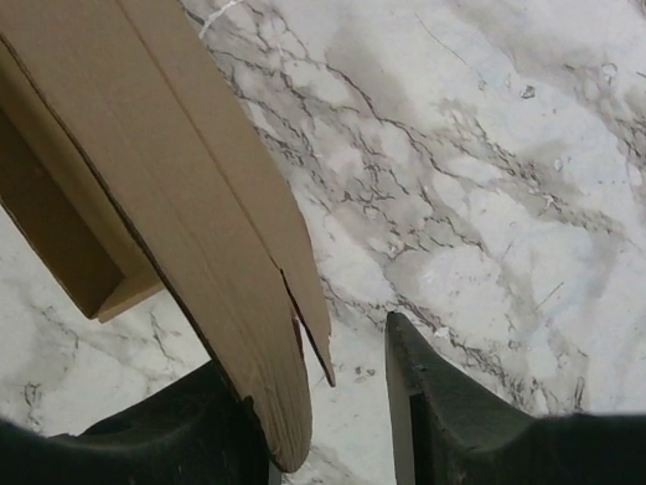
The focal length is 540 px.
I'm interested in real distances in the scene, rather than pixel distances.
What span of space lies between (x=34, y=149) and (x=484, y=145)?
21.3 cm

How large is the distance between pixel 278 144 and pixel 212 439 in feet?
0.681

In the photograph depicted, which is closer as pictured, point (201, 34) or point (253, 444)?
point (253, 444)

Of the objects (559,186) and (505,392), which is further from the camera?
(505,392)

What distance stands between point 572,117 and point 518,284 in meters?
0.093

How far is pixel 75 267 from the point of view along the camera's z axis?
22.8cm

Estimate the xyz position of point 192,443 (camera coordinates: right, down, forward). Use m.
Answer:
(-0.015, 0.023, 0.062)

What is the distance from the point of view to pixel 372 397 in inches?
11.65

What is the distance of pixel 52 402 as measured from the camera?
27.9cm

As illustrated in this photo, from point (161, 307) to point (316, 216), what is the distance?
0.090 metres

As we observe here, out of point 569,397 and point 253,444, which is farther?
point 569,397

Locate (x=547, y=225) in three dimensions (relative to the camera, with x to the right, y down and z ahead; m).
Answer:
(0.122, -0.009, 0.284)

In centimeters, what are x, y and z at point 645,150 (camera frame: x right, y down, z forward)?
(17.5, -5.0, 28.1)

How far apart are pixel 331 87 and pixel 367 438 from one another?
0.626 ft

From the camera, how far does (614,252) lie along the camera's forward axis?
292mm

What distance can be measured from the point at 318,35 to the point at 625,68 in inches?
6.30

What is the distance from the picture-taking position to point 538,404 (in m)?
0.308

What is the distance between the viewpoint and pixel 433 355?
106mm

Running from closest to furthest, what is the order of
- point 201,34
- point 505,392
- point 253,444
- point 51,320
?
point 253,444 < point 201,34 < point 51,320 < point 505,392

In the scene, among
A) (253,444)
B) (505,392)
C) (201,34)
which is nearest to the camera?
(253,444)

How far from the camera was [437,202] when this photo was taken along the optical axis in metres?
0.276

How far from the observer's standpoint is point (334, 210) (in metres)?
0.271

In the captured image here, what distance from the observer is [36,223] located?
0.220 metres
